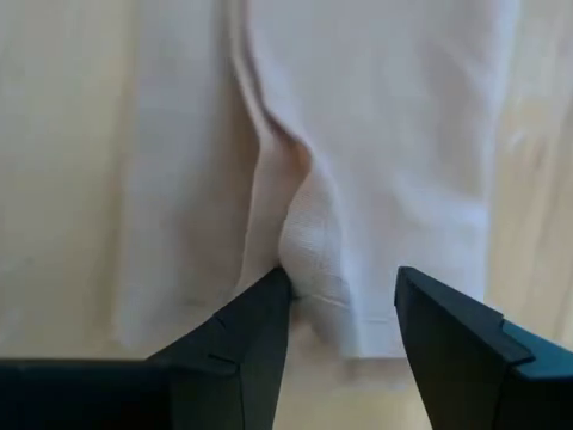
Which has the lower depth value, the raised pucker @ (310, 258) or pixel (427, 185)?
Answer:
the raised pucker @ (310, 258)
From the camera's point of view, is pixel (301, 42) or pixel (444, 326) farther away?
Answer:
pixel (301, 42)
How far is pixel (82, 145) located from the raised pucker @ (310, 258), in centimetres? A rough figure will do.
Answer:
7 cm
Say the depth of pixel (82, 145). Report lengths in centimetres. A rough figure will do.
Answer:
10 cm
Tell me the distance from the viewpoint to pixel (276, 135). Report lengths in centimetres. A rough figure will do.
Answer:
12 cm
In this picture, how far from the camera is pixel (80, 308), in centimetres? A rough figure will do.
Answer:
10 cm
distance from camera to pixel (17, 65), in centimetres? A rough figure will do.
Answer:
9 cm
